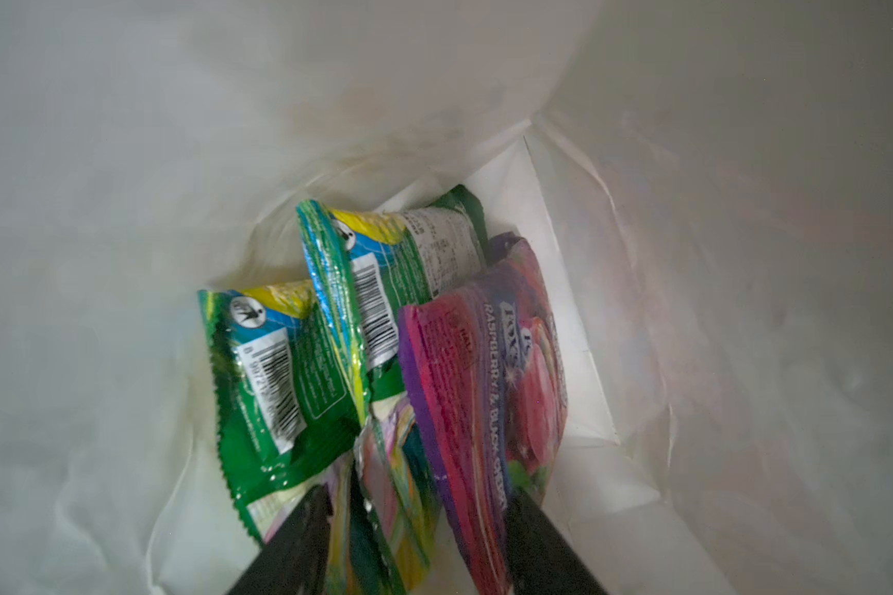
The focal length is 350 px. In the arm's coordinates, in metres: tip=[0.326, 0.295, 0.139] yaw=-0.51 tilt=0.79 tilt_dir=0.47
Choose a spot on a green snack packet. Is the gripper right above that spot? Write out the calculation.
Green snack packet: pixel (384, 262)
Where the gripper would land: (371, 464)
Offset right in the picture ≈ 0.002 m
Offset up in the picture ≈ 0.074 m
Picture right, in the arm's axes = (cos(yaw), sin(yaw)) = (cos(-0.51), sin(-0.51)) = (0.873, -0.488)
Picture up, in the arm's axes = (-sin(yaw), cos(yaw)) = (0.488, 0.873)
Move = offset right × picture right + offset up × picture up = 0.002 × (0.873, -0.488) + 0.074 × (0.488, 0.873) = (0.038, 0.064) m
New position = tip + move = (0.326, 0.295) + (0.038, 0.064) = (0.364, 0.359) m
Distance to move = √(0.038² + 0.064²) = 0.074 m
Lined up (within 0.02 m)? 0.074 ≥ 0.02, so no
